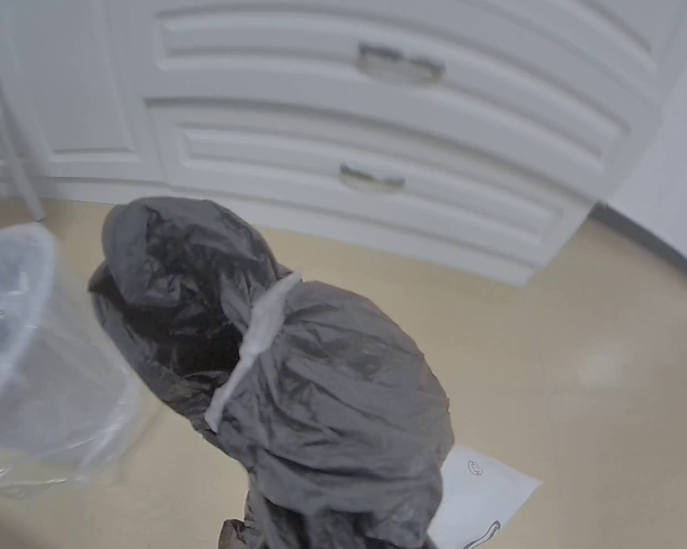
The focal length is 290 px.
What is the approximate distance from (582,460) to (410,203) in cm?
56.7

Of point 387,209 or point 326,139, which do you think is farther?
point 387,209

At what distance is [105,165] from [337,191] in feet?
1.667

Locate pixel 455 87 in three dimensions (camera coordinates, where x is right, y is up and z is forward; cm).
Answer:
(14.5, 24.6, 33.0)

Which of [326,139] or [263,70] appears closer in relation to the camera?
[263,70]

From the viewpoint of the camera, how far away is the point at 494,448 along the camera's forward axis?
361mm

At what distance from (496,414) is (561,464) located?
16.1 centimetres

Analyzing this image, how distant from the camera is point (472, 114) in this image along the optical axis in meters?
0.351

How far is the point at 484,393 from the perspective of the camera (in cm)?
42.1

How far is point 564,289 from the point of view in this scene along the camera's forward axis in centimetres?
63.9

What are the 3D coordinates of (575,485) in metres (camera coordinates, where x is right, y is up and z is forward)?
(0.405, -0.346, 0.323)

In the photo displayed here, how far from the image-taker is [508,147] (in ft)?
1.219

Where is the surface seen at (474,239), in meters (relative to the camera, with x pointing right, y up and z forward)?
(0.252, 0.071, 0.524)

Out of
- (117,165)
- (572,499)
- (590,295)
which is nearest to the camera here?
(572,499)

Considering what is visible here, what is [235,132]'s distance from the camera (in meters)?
0.434

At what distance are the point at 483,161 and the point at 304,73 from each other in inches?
11.38

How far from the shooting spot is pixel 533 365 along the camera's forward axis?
0.473m

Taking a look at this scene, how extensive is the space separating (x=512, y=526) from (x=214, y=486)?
1.394 feet

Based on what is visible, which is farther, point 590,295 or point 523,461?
point 590,295

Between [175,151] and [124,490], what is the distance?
1.803 feet

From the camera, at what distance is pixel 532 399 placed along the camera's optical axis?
42.4cm

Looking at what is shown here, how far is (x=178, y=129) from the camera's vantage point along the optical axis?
43.3cm

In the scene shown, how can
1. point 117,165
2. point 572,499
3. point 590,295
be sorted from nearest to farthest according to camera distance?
point 572,499 → point 117,165 → point 590,295
